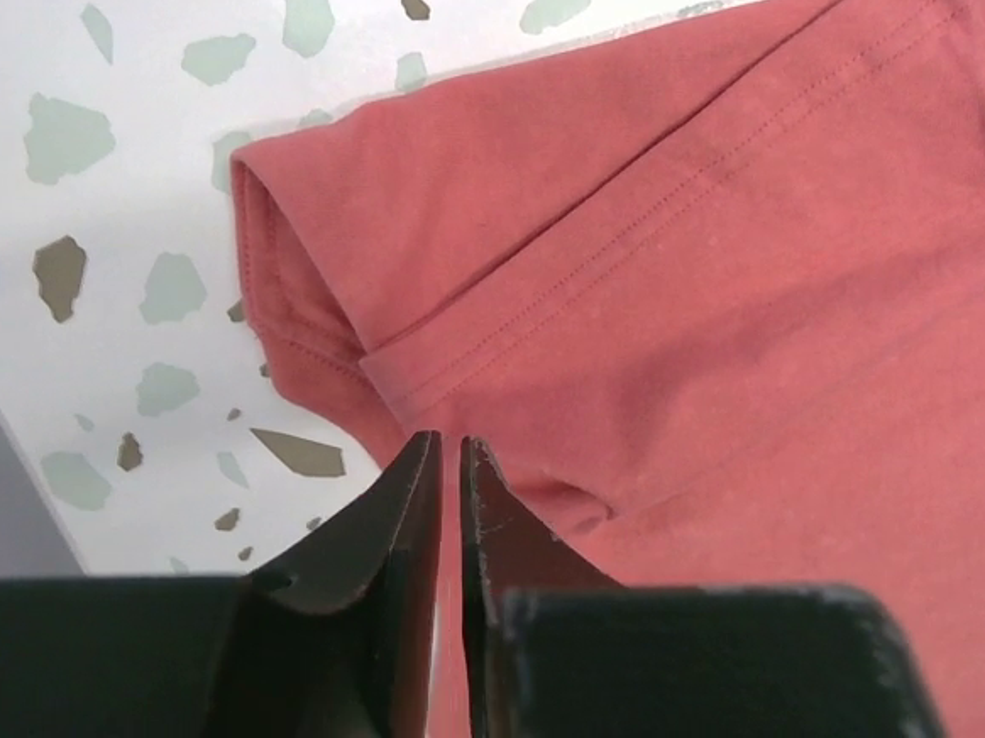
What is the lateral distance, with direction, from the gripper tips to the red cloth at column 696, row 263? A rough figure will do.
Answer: 0.07 m right
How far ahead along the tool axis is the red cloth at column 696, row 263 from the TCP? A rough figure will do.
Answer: 0.07 m
